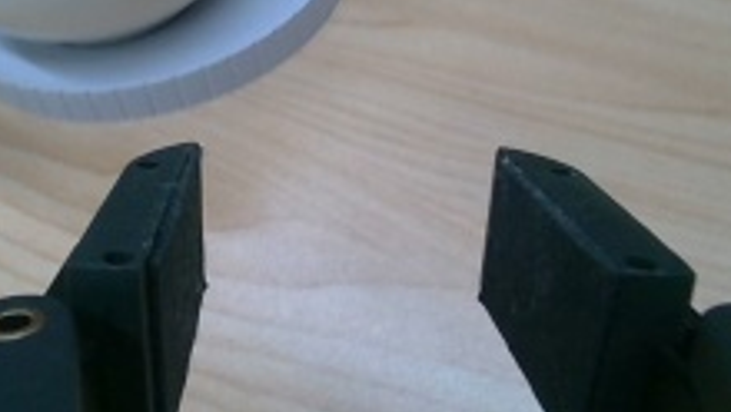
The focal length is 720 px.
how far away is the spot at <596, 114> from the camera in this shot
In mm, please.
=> 238
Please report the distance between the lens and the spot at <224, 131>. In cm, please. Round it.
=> 24
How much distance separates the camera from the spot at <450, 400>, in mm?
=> 184
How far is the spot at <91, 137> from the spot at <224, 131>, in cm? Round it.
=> 5
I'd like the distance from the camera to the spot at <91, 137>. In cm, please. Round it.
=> 24
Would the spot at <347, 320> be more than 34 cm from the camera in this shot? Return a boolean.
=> false
